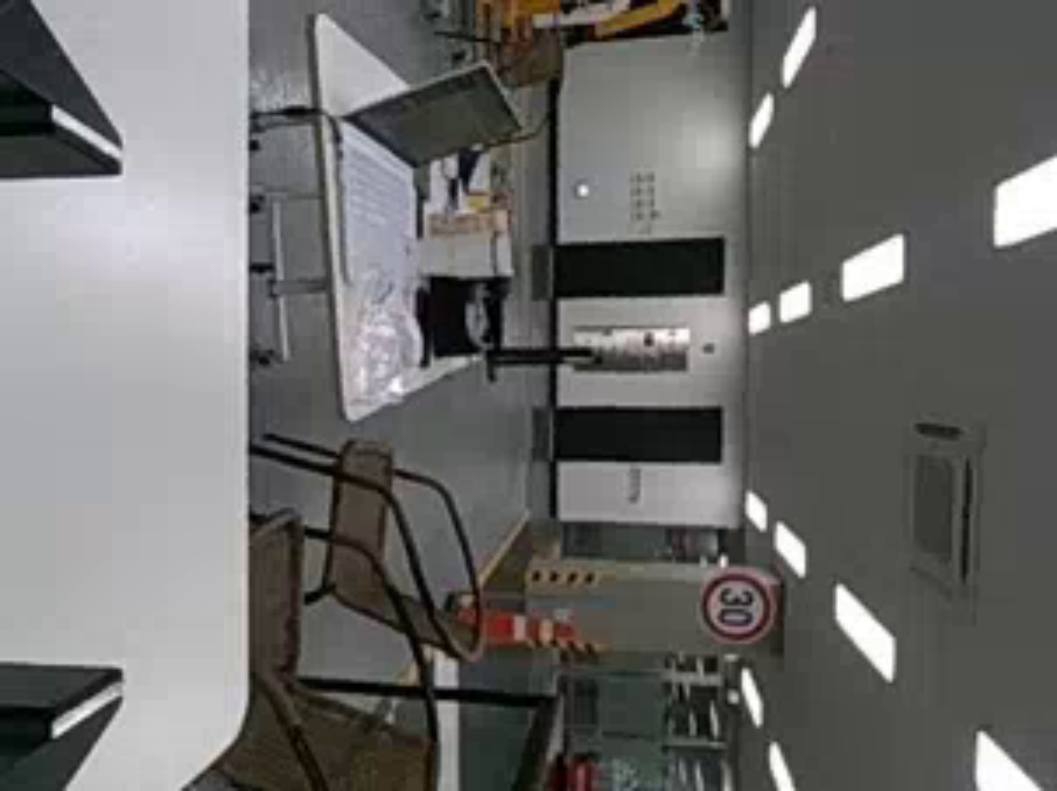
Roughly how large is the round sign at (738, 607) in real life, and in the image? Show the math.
Real size ≈ 44.8 cm
Edges: (701, 607), (775, 607)
Size in the image = 775 − 701 = 74 px
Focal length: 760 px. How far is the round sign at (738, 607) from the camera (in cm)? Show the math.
Distance = focal length × real size ÷ size in the image = 760 × 44.8 ÷ 74 = 460.1 cm
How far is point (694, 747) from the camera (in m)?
10.08
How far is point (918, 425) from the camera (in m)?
4.08
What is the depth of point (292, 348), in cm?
257.2
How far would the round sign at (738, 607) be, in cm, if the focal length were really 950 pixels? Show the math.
Distance = focal length × real size ÷ size in the image = 950 × 44.8 ÷ 74 = 575.1 cm
